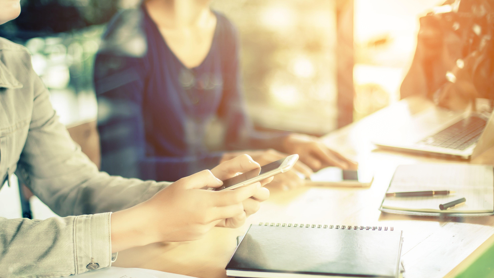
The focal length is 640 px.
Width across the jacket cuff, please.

51mm

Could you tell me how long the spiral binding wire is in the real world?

193mm

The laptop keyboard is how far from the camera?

1422mm

